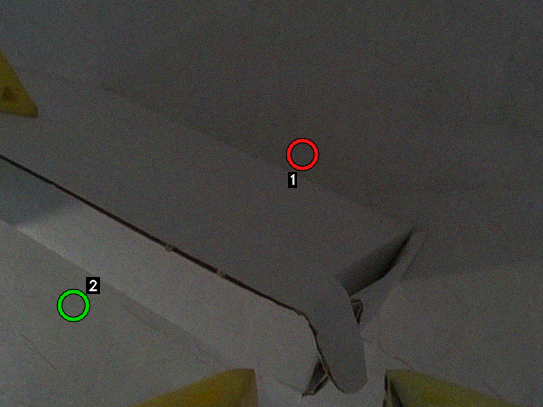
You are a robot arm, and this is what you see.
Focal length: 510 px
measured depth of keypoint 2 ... 31.0 centimeters
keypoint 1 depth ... 25.8 centimeters
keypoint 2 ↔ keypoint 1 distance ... 16.5 centimeters
